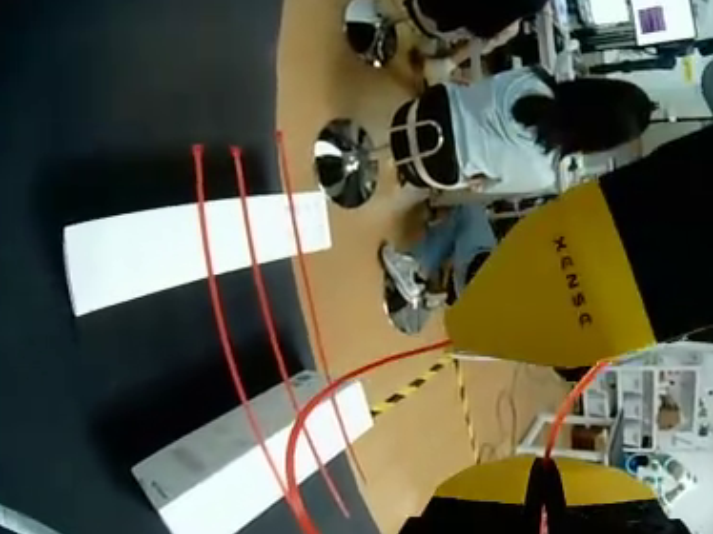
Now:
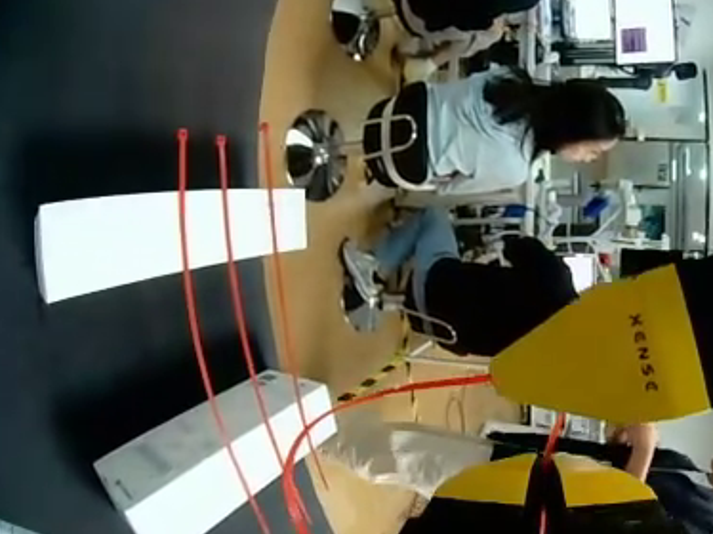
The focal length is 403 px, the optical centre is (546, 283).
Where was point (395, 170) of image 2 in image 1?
[426, 173]
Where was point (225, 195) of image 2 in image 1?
[245, 203]
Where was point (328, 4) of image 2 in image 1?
[341, 15]
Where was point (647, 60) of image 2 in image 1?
[668, 38]
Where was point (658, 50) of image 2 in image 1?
[678, 28]
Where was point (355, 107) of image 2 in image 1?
[380, 112]
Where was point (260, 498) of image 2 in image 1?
[296, 494]
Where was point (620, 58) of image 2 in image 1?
[641, 39]
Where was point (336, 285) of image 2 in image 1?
[378, 288]
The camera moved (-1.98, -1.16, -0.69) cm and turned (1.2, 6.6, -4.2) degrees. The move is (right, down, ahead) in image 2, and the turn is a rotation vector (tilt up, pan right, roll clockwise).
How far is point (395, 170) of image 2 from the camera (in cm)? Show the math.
In image 1: (426, 173)
Lens distortion: too large to triangulate
Depth ~ 113.2 cm
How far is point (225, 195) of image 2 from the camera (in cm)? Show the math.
In image 1: (245, 203)
Lens distortion: too large to triangulate
Depth ~ 24.9 cm
